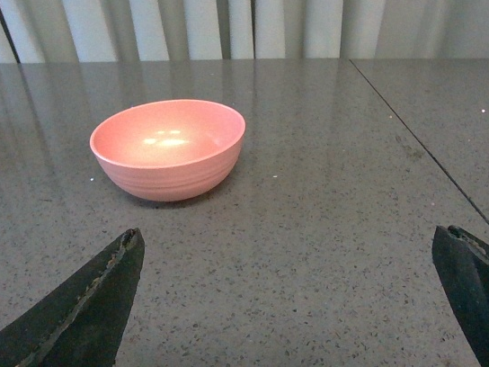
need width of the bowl 119 millimetres
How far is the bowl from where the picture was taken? 395 millimetres
